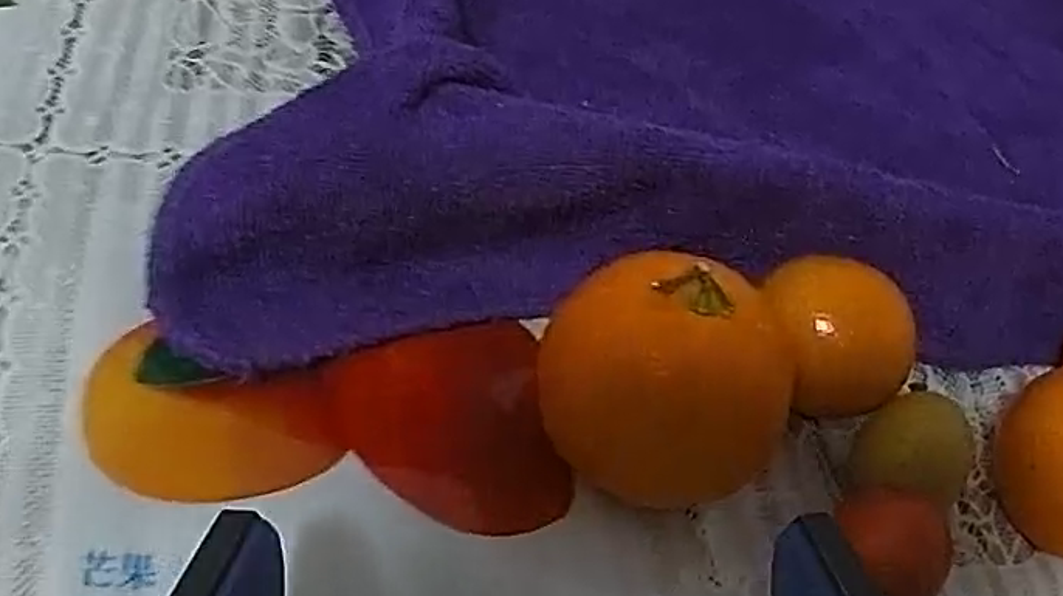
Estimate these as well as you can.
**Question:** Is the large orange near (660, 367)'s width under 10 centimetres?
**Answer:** yes

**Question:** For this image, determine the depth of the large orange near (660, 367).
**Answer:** 14.3 centimetres

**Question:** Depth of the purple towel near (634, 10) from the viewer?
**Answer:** 25.2 centimetres

